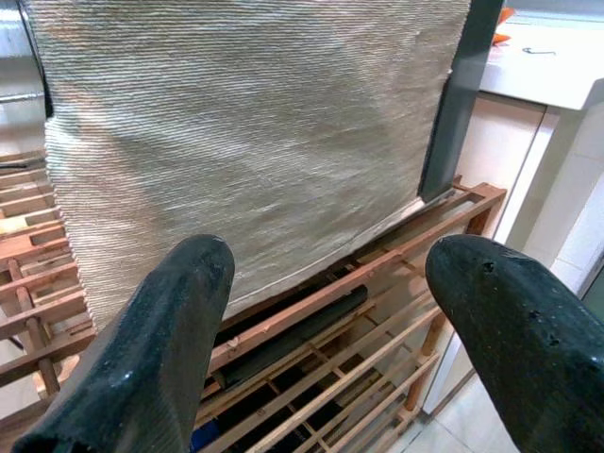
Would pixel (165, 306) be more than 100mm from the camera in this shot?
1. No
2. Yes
1
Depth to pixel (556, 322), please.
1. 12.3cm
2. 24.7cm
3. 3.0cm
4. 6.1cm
4
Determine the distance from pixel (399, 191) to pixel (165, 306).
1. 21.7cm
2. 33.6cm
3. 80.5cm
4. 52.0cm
2
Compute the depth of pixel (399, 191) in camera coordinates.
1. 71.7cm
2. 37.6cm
2
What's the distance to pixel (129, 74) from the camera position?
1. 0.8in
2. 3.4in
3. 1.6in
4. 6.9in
4
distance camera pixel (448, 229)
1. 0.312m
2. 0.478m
2
